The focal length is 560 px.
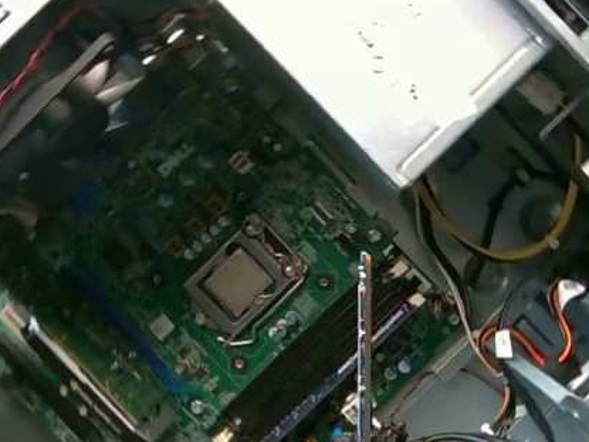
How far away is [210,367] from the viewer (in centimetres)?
36.1

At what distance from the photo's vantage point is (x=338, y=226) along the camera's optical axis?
356 millimetres

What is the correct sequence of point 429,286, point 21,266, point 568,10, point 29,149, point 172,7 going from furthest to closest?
point 429,286
point 21,266
point 172,7
point 29,149
point 568,10

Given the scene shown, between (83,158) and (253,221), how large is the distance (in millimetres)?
108

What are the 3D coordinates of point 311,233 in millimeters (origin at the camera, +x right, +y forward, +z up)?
(11, 357, -8)

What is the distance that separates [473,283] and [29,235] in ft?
0.935

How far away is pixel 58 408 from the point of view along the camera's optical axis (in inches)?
14.24

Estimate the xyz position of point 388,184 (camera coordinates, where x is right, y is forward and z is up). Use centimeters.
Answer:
(3.8, 22.5, 1.5)

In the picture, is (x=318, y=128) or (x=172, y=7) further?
(x=318, y=128)

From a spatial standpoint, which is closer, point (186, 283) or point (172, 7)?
point (172, 7)

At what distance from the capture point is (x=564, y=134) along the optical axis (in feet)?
0.704

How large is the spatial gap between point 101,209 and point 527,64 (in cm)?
26.7

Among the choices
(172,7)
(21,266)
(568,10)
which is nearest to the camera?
(568,10)

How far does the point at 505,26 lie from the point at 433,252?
0.552 ft

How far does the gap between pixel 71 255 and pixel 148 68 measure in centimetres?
14.5

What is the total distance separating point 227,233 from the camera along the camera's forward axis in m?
0.359

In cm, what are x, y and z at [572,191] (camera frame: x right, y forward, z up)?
(14.5, 28.5, 1.6)

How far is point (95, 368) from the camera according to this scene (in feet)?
0.982

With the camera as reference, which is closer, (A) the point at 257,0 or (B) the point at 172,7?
(A) the point at 257,0

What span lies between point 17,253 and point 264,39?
0.206 metres

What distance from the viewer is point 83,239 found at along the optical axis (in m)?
0.368

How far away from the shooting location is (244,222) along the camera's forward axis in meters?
0.357

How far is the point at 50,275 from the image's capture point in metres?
0.344
